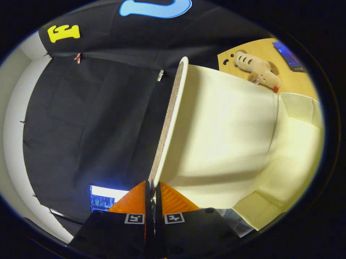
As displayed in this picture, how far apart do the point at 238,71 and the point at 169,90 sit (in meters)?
0.579

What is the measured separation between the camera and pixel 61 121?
65.2cm

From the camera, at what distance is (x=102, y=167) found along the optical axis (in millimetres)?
775

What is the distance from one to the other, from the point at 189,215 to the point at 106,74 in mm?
1053

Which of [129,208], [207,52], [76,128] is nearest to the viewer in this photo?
[129,208]

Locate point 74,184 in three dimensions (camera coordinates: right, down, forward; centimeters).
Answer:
(-85.5, 56.8, 67.7)

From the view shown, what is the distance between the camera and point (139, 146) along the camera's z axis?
0.861m

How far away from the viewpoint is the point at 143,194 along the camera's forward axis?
0.097 metres

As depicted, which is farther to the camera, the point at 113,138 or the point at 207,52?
the point at 113,138

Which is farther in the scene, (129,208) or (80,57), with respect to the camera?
(80,57)

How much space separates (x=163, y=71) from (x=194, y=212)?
101.8cm

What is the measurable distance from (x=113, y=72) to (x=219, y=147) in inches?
38.35

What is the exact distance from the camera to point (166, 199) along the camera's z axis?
0.091 m

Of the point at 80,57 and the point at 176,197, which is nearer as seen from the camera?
the point at 176,197

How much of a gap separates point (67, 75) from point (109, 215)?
123.5 cm

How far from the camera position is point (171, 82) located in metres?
0.908

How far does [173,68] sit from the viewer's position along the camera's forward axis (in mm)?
835

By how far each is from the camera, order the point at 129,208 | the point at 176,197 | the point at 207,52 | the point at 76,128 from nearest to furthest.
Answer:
the point at 129,208, the point at 176,197, the point at 207,52, the point at 76,128

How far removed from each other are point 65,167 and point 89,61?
1.116 m

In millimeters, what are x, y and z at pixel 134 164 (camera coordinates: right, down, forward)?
(-297, 317, 853)

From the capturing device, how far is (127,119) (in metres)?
0.828

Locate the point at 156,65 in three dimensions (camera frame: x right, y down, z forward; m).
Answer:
(-0.110, -0.586, 0.815)

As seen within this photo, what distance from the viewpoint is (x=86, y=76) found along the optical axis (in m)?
0.697
